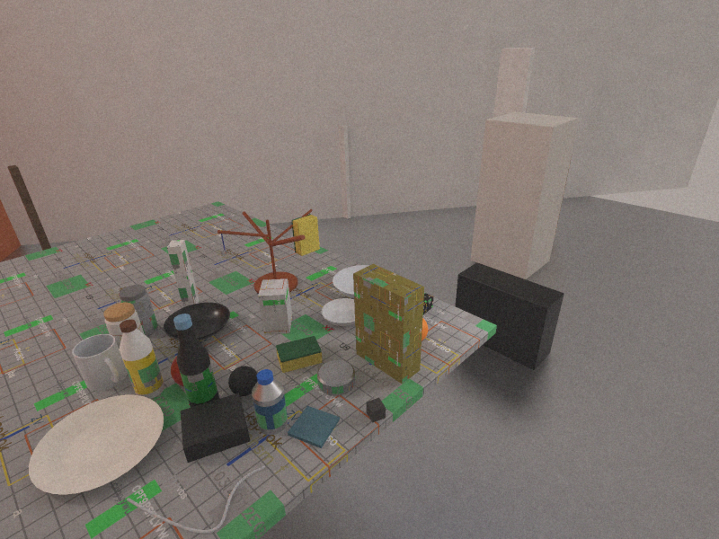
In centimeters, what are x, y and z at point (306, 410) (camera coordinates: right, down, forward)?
(-11.1, 29.5, 88.5)

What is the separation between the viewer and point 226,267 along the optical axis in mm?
1479

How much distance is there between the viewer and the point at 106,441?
0.835 metres

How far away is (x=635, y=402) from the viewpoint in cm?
204.8

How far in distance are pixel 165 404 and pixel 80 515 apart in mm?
247

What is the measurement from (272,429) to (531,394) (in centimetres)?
166.6

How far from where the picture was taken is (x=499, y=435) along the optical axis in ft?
6.248

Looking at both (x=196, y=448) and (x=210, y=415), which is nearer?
(x=196, y=448)

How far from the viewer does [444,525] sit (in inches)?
61.45

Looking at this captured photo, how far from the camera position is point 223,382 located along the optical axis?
38.50 inches

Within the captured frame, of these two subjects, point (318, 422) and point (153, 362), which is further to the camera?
point (153, 362)

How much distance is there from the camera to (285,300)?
1.084m

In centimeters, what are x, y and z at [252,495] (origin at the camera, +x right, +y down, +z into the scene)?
(-18.5, 38.9, 73.2)

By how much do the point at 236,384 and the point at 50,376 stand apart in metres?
0.485

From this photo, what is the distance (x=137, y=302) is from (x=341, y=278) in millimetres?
570

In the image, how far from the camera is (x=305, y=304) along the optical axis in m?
1.254

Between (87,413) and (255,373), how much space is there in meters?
0.350

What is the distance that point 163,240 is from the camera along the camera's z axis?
169.7 cm

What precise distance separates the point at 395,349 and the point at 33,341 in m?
0.968

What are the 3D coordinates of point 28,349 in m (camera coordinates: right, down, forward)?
(-0.862, 0.207, 1.106)
